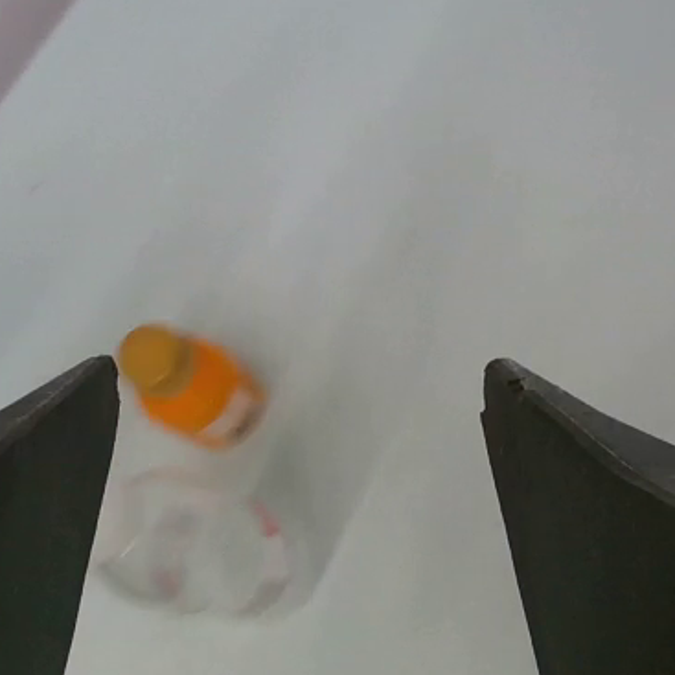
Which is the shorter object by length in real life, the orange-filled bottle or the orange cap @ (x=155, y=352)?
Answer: The orange cap.
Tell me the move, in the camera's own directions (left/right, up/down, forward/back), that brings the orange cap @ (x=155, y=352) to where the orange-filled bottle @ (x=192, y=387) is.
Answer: Right 1.8 centimeters, down 2.2 centimeters, forward 1.5 centimeters.
